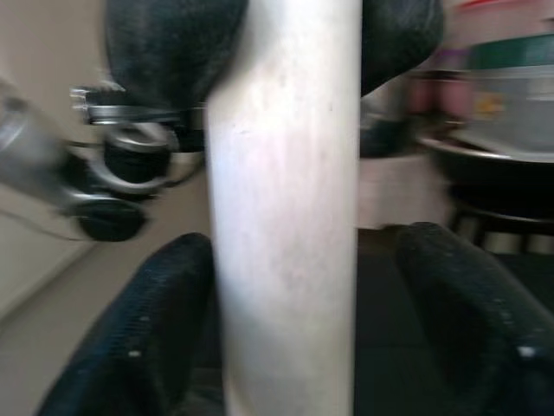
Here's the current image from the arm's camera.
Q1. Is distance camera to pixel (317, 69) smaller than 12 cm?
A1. yes

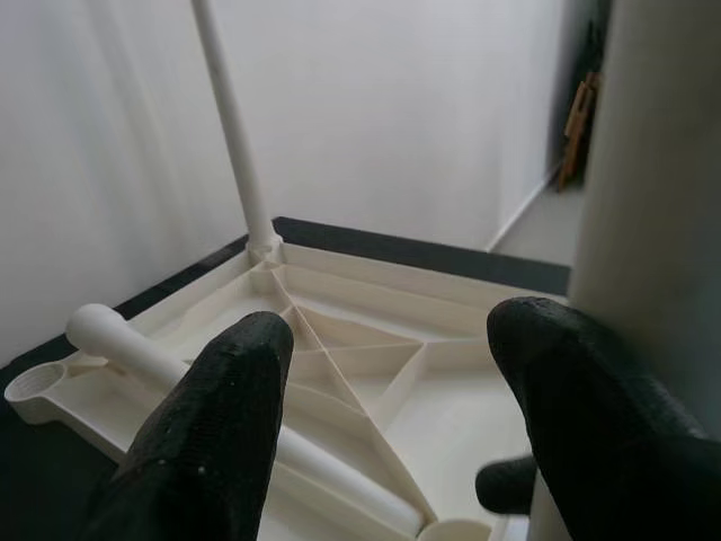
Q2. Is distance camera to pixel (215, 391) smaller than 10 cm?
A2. yes

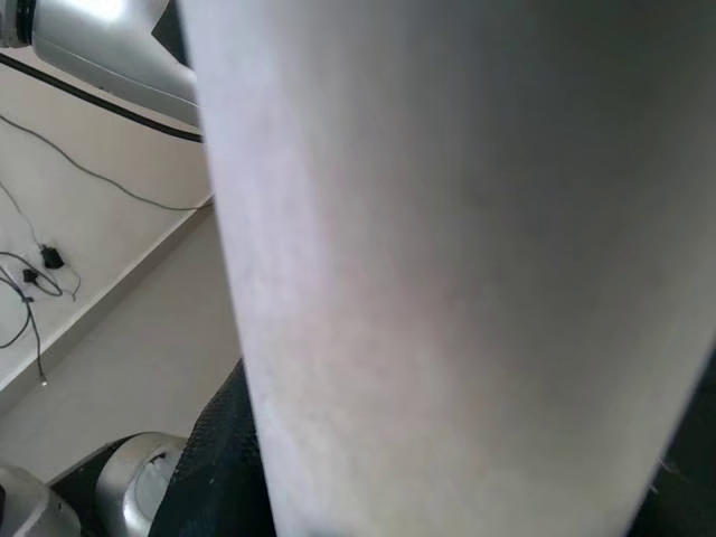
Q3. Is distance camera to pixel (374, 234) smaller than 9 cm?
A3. yes

